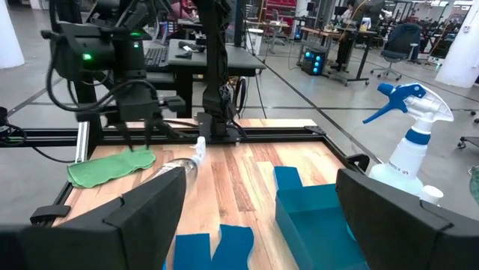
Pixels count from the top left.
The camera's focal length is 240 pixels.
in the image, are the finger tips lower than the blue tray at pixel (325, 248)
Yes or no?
no
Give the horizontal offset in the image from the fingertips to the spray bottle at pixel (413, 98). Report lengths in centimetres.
right: 26.2 centimetres
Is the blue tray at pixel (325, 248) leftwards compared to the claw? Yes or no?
no
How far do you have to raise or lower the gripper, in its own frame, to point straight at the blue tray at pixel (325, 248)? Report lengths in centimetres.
down: 32.1 centimetres
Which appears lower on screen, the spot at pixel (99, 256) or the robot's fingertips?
the spot at pixel (99, 256)
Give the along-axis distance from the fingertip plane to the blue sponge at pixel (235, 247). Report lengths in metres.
0.253 metres
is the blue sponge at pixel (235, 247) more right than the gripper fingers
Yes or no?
no
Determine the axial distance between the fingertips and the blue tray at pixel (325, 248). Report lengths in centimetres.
27.3 centimetres
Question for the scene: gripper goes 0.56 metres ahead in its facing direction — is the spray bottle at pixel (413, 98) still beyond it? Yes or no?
no
